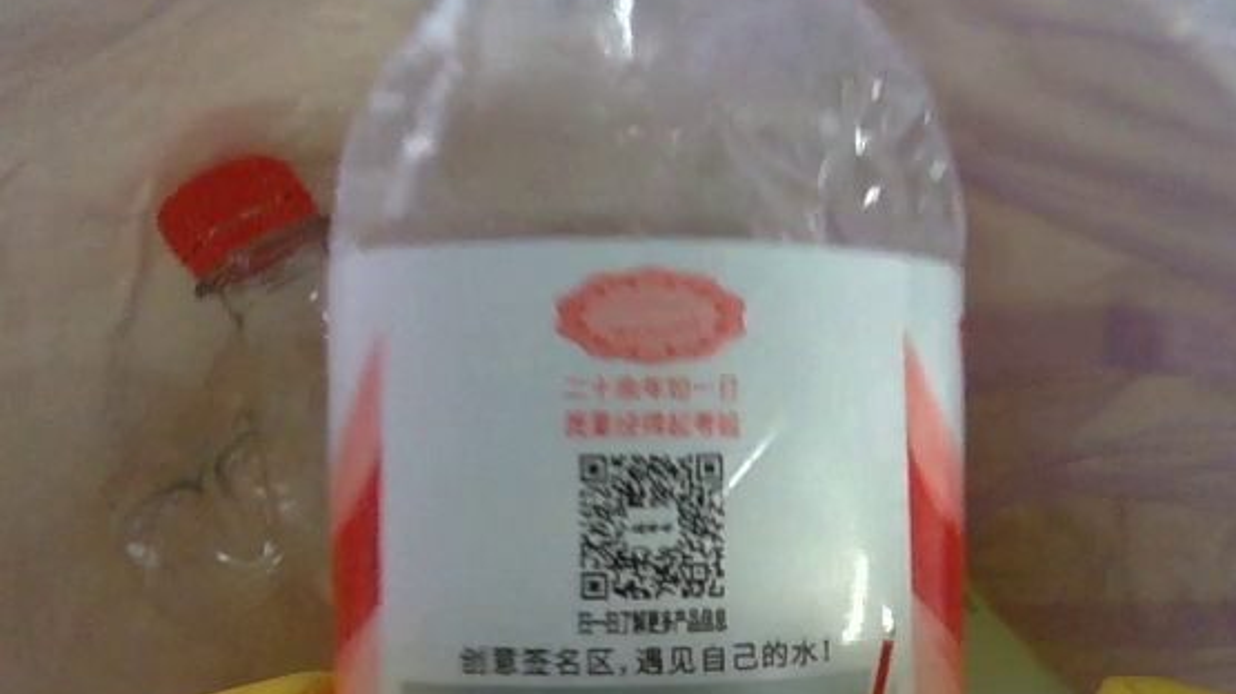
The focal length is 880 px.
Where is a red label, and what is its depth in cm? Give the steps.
Location: (639, 314)
Edges: (559, 315), (743, 315)
Span in the image = 743 - 559 = 184 px
True span ~ 1.6 cm
Distance = focal length * true span / span in the image = 880 * 1.6 / 184 = 7.7 cm
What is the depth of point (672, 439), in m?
0.075
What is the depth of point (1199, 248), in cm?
13.5
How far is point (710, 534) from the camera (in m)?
0.075
